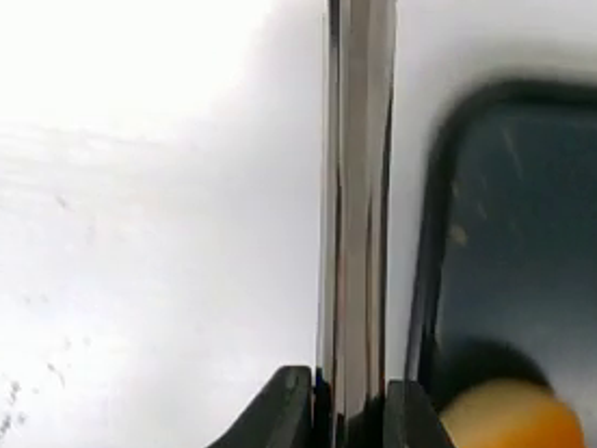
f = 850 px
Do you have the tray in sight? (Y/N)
Y
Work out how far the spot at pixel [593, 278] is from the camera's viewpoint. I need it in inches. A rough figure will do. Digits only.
15
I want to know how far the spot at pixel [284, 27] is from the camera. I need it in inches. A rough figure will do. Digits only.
14
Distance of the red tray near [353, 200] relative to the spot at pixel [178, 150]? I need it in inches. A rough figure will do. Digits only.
red tray not found
